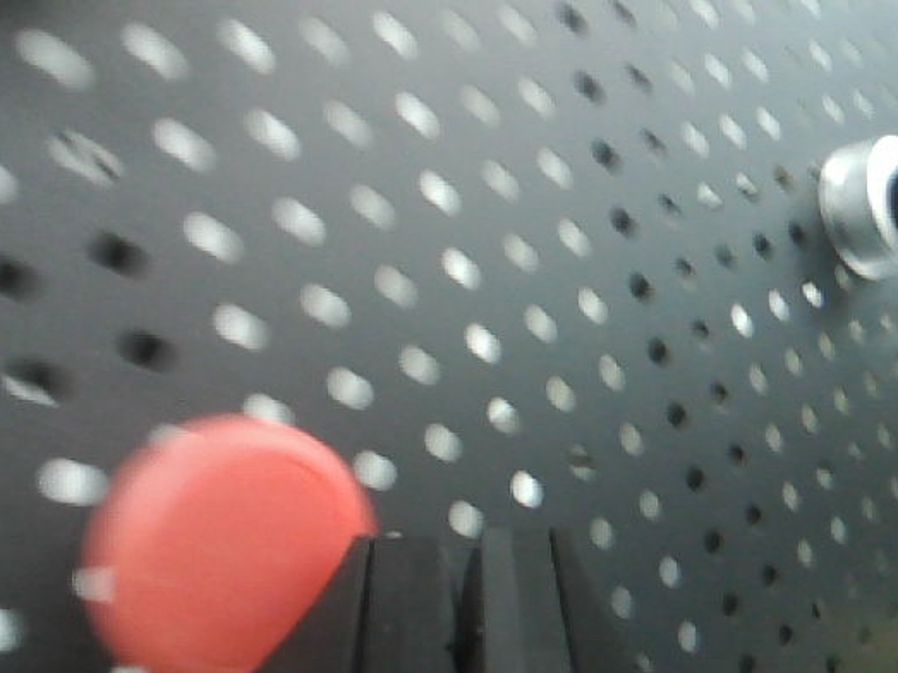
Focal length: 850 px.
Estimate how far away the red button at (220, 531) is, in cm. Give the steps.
Physical size ≈ 4.2 cm
Endpoints: (115, 653), (305, 433)
Size in pixels = √((305 - 115)² + (653 - 433)²) = 291 px
Distance = focal length · physical size / size in pixels = 850 · 4.2 / 291 = 12.3 cm
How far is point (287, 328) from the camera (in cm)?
15.1
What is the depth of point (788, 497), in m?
0.23
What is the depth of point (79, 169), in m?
0.13
